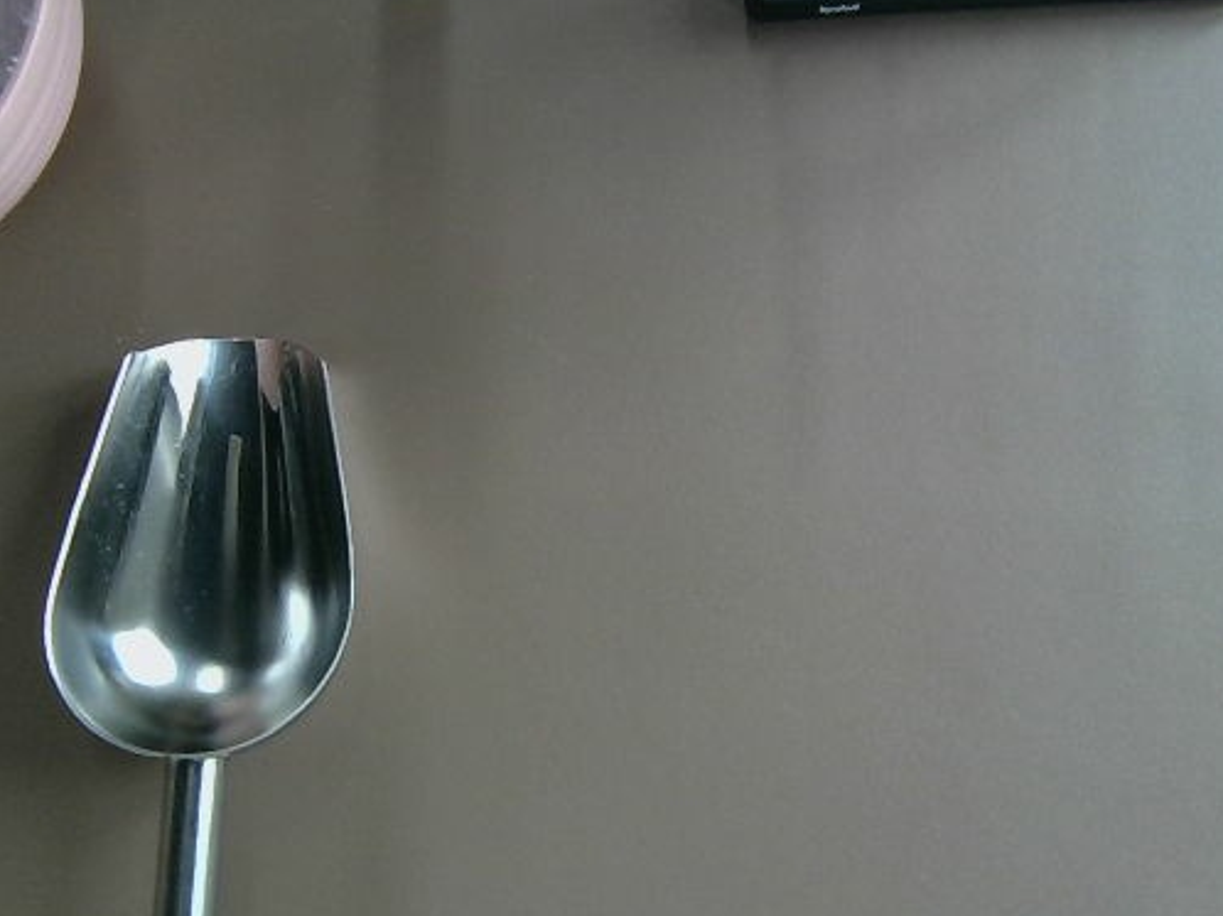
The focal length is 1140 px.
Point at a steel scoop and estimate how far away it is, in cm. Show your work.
Location: (205, 563)
Endpoints: (43, 637), (296, 716)
Apparent size = √((296 − 43)² + (716 − 637)²) = 265 px
Physical size ≈ 8.4 cm
Distance = focal length × physical size ÷ apparent size = 1140 × 8.4 ÷ 265 = 36.1 cm
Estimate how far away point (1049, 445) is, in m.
0.428
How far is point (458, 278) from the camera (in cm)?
42.4
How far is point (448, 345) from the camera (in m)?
0.421
